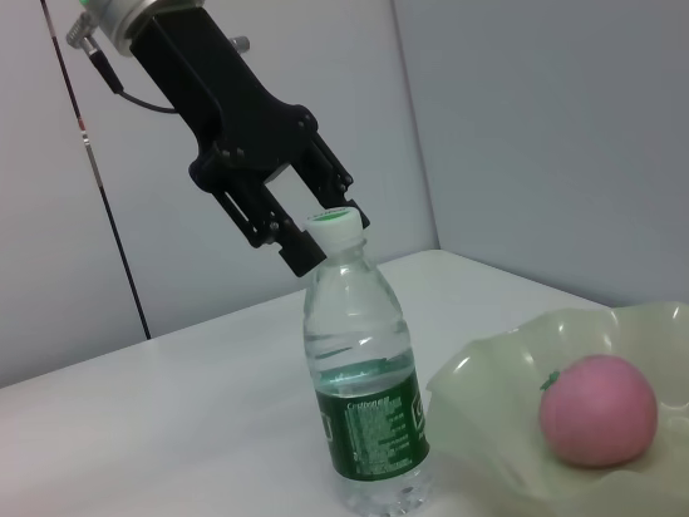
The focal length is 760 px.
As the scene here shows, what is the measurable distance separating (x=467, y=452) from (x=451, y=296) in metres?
0.358

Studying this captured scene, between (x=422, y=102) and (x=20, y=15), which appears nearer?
(x=20, y=15)

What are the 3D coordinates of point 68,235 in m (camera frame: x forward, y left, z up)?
(0.795, 0.286, 0.024)

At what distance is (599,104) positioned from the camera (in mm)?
610

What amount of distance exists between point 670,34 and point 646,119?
0.065m

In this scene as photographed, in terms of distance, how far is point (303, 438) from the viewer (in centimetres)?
54.4

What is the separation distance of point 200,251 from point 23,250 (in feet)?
0.585

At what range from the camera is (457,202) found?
2.789ft

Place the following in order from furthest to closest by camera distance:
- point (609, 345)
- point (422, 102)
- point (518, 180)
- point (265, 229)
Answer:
point (422, 102) > point (518, 180) > point (609, 345) > point (265, 229)

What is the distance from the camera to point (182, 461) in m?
0.548

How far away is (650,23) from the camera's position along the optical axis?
541 mm

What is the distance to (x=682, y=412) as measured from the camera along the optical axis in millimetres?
467

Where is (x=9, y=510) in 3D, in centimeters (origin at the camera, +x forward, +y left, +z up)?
(53.2, 23.3, -17.5)

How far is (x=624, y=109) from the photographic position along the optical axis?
0.587m

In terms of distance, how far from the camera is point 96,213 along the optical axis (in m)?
0.800

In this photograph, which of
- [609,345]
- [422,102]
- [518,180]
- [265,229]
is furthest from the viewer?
[422,102]

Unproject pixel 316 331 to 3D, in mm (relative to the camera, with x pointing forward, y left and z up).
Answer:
(412, 15, -40)

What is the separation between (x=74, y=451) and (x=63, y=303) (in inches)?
9.78

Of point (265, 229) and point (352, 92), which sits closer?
point (265, 229)

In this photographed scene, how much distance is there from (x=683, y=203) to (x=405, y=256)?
39.6cm

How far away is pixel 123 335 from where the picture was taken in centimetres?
83.7

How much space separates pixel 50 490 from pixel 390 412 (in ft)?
0.931
